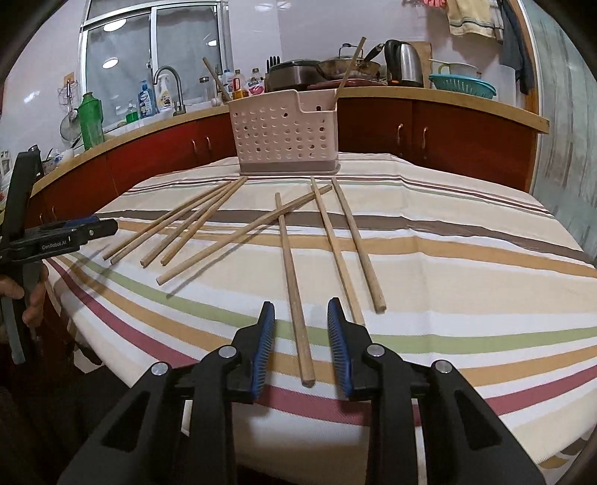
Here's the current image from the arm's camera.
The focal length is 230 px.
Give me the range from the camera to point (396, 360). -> That's 69 mm.
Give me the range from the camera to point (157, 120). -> That's 1030 mm.
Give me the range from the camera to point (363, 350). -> That's 79 mm.
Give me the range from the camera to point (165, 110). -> That's 1058 mm.
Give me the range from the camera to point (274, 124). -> That's 327 mm.
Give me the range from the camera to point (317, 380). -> That's 99 mm.
